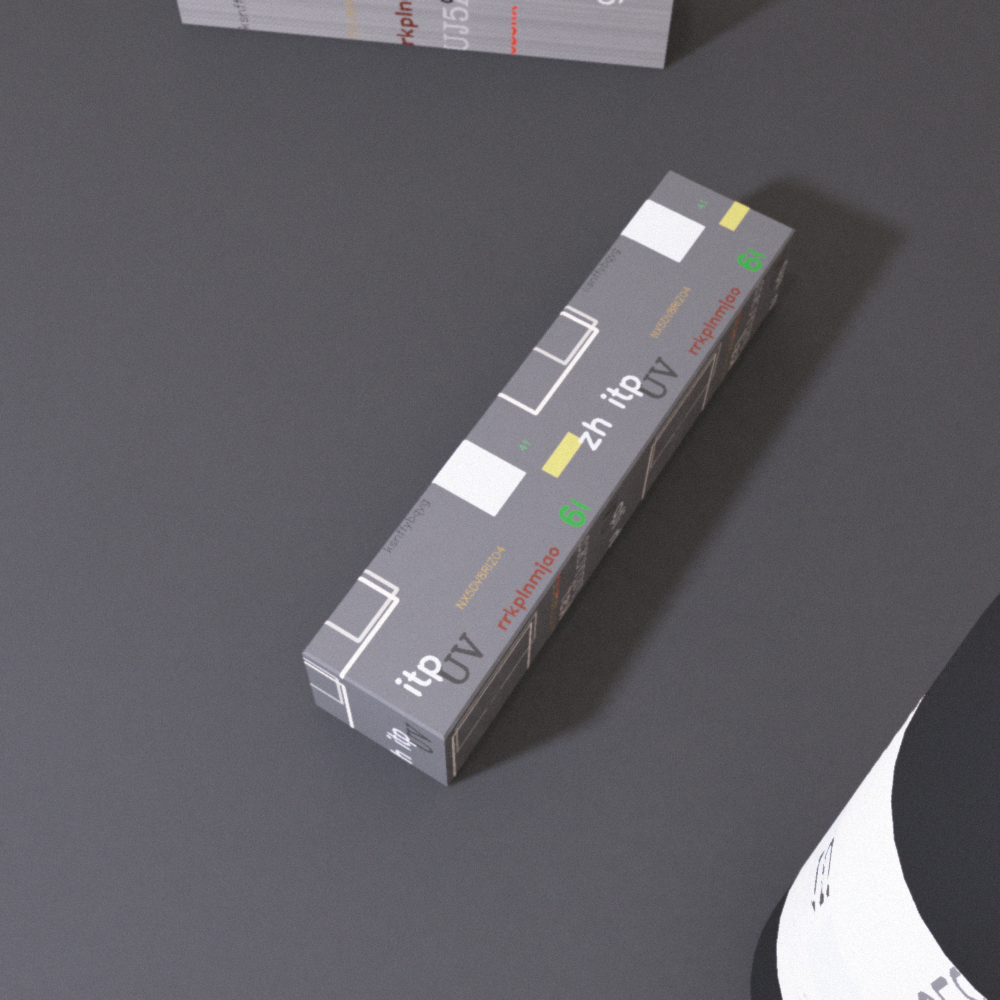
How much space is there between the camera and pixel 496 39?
1.747 ft

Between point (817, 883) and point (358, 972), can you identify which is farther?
point (358, 972)

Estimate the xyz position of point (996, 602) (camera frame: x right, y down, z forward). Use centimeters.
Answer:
(7.6, 1.6, 22.6)

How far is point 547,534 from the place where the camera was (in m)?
0.400

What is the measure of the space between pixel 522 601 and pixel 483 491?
35 millimetres

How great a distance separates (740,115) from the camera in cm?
52.6

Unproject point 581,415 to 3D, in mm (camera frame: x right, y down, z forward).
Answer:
(23, -24, 418)

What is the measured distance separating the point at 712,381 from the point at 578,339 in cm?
5.0

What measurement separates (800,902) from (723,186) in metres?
0.271

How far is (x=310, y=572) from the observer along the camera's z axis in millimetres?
436

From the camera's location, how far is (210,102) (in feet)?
1.726

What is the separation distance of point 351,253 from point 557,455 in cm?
12.6

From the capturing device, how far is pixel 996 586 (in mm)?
436

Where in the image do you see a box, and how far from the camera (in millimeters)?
(547, 479), 408 millimeters

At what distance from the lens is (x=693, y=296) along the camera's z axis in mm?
439

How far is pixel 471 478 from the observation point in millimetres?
408

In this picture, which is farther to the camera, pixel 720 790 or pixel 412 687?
pixel 720 790

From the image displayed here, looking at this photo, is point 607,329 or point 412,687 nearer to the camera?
point 412,687
